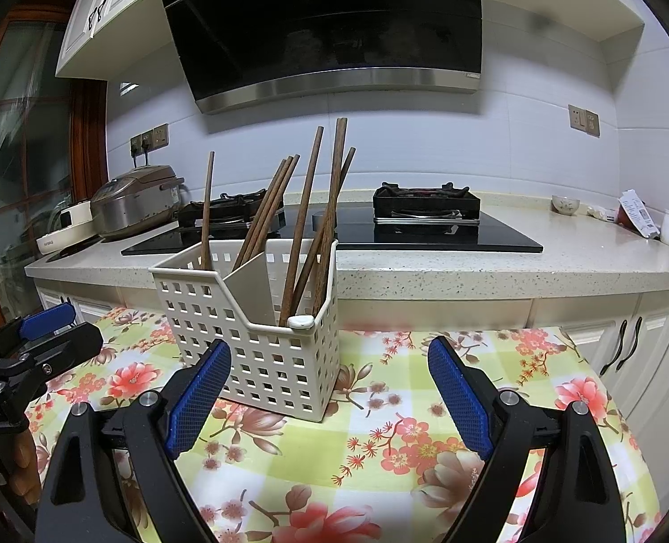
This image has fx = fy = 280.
Could you estimate how far the surface at (298, 273) is from the camera? Tell me briefly.
Answer:
Around 251 mm.
Find out if the surface at (183, 194) is farther than 2000 mm from the camera
Yes or no?
Answer:
no
Depth to the surface at (311, 380), please. Tell me briefly.
Answer:
Looks like 198 mm.
Determine the additional camera distance of the surface at (515, 158) over the surface at (417, 362). Tell me briefly.
Answer:
Estimated 425 mm.
